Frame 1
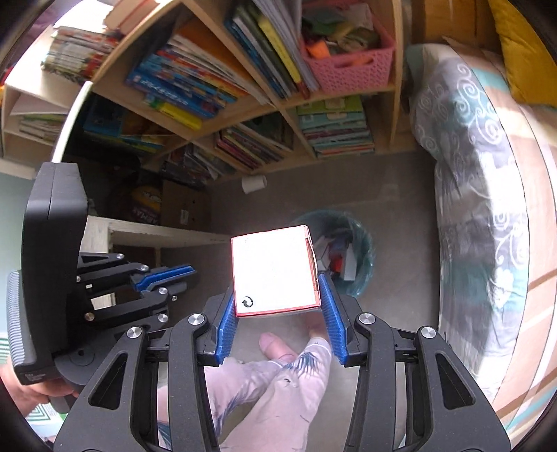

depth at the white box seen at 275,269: 10 centimetres
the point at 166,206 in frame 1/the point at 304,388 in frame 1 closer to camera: the point at 304,388 in frame 1
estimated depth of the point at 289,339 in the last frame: 78 centimetres
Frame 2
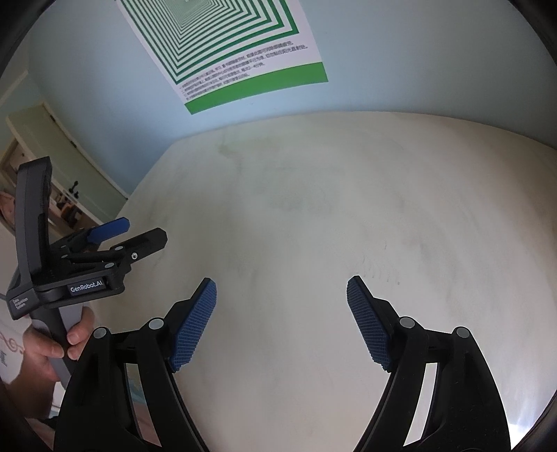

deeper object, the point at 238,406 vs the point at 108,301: the point at 108,301
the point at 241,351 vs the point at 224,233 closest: the point at 241,351
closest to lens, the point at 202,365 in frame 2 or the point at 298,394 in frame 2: the point at 298,394 in frame 2
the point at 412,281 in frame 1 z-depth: 64 centimetres
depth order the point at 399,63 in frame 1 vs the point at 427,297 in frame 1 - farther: the point at 427,297 in frame 1
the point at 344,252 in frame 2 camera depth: 21 centimetres
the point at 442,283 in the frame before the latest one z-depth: 48 centimetres
